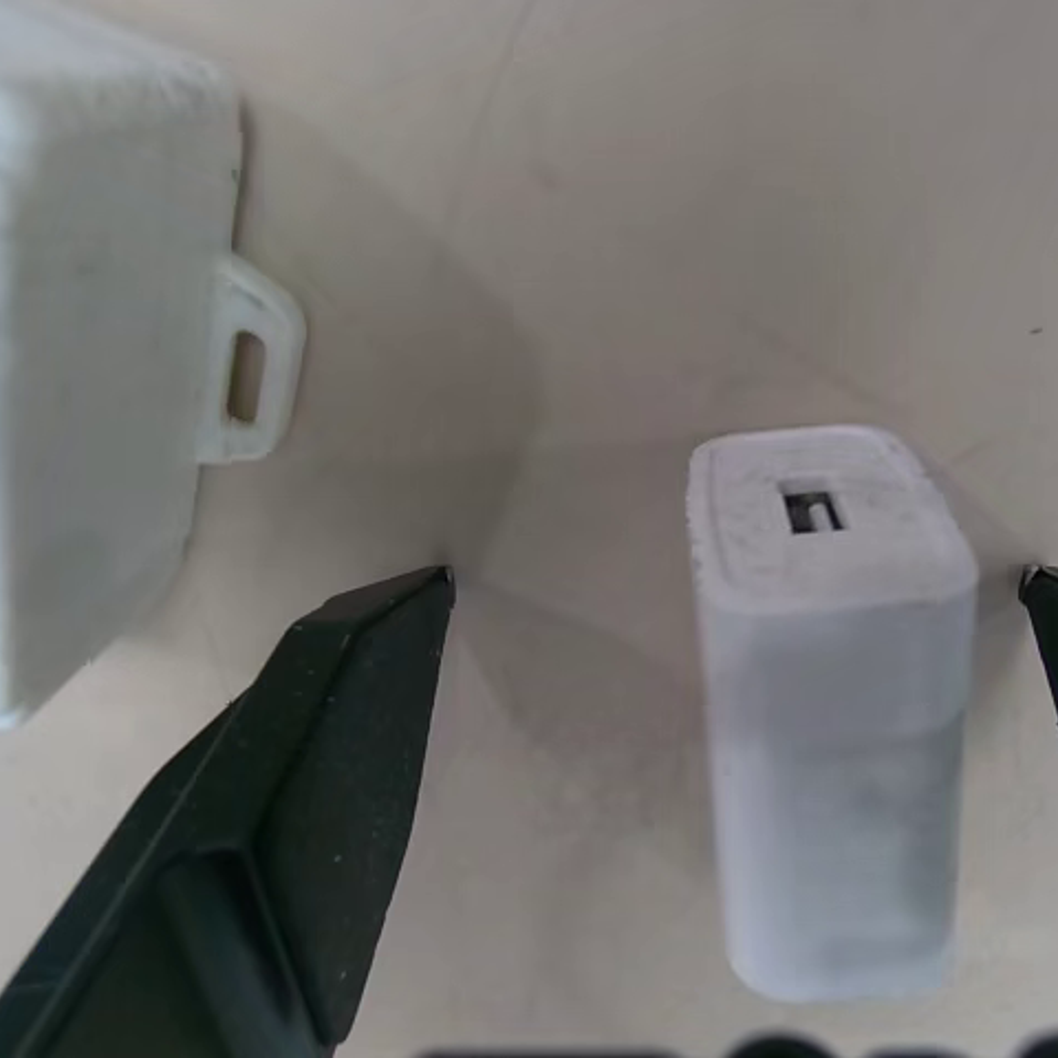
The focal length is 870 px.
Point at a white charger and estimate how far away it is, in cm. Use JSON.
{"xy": [834, 560], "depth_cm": 7.6}
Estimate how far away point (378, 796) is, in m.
0.078
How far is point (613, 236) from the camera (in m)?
0.085
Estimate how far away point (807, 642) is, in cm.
7.3
